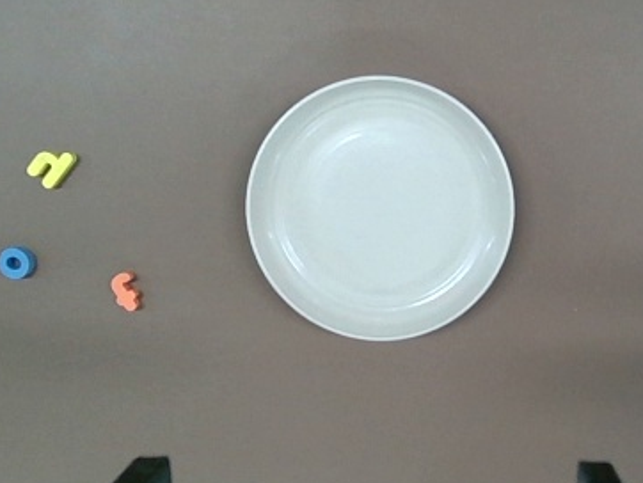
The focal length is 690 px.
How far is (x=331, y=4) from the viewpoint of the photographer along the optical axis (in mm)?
511

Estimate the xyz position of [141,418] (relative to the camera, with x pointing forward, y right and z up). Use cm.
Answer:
(60.0, -14.7, -14.6)

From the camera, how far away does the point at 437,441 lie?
0.56 m

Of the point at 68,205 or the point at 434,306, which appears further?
the point at 68,205

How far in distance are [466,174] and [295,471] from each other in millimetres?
285

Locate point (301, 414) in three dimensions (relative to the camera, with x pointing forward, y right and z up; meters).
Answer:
(0.576, -0.015, -0.142)

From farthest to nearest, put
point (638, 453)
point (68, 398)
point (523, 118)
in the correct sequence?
point (68, 398) → point (638, 453) → point (523, 118)

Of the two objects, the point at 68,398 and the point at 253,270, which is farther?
the point at 68,398

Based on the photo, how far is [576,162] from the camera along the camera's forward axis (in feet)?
1.65

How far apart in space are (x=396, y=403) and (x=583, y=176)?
0.773 ft

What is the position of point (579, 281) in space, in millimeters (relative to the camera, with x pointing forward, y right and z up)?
(517, 202, -32)

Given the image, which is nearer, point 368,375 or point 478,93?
point 478,93

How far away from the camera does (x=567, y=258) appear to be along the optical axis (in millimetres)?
516

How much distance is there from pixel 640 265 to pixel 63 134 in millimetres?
460

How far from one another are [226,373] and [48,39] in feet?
0.96

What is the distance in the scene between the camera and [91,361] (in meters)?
0.60

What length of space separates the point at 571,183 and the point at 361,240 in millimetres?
167

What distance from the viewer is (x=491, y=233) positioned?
0.51 metres

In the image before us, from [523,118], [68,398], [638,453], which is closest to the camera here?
[523,118]

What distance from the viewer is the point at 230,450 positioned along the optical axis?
0.59 m

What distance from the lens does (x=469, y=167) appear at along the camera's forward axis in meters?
0.51

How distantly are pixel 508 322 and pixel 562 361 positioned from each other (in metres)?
0.05

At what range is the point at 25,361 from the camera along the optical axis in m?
0.61
